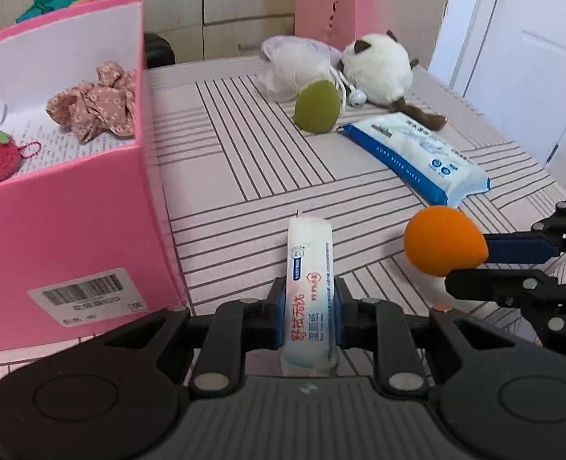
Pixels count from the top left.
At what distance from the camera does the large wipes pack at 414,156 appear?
~245 millimeters.

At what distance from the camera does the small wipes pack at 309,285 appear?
~142 millimeters.

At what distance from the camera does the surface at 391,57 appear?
~298 millimeters.

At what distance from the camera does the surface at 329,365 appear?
~131 millimeters.

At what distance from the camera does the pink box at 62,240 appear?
~98 millimeters.

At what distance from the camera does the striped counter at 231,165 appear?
~253 millimeters.

